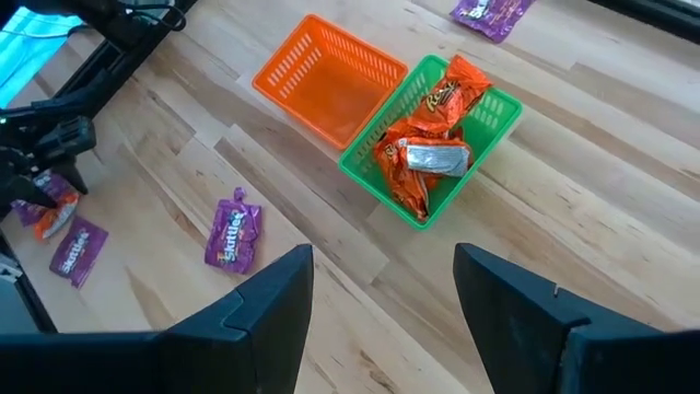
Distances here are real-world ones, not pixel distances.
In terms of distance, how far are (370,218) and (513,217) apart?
0.487ft

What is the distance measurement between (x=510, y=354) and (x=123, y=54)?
665 mm

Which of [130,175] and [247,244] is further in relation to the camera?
[130,175]

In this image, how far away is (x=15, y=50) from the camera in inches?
25.63

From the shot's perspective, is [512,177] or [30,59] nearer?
[512,177]

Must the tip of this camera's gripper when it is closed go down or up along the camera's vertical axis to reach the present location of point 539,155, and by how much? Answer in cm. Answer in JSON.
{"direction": "up", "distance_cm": 6.3}

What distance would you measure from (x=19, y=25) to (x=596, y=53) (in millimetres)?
952

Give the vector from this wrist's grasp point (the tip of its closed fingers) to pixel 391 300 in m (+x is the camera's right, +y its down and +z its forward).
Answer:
(0.023, 0.087, 0.260)

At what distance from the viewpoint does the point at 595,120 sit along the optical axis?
0.361 meters

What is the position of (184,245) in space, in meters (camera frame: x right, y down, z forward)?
(-0.221, 0.059, 0.450)

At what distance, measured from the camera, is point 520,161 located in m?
0.371

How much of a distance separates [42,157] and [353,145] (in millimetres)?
403

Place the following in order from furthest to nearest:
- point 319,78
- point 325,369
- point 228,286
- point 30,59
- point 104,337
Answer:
point 30,59, point 319,78, point 228,286, point 325,369, point 104,337

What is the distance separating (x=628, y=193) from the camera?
0.337 meters

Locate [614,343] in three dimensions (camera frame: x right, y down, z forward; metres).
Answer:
(0.036, 0.020, 0.050)

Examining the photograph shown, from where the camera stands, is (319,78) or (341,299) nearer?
(341,299)

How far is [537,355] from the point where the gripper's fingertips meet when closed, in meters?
0.050

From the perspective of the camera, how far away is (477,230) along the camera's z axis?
1.196 feet

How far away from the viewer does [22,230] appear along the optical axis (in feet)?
1.748

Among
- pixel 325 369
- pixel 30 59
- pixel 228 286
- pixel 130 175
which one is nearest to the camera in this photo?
pixel 325 369

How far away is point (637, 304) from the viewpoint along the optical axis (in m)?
0.313

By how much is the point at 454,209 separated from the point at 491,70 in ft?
0.550

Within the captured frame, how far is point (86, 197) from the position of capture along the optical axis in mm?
515

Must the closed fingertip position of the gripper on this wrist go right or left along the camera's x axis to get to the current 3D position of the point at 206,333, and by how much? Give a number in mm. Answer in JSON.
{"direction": "left", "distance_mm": 35}

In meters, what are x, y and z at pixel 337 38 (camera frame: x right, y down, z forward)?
(-0.025, -0.188, 0.416)

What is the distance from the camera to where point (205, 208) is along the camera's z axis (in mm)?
456

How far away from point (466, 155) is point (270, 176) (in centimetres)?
23.7
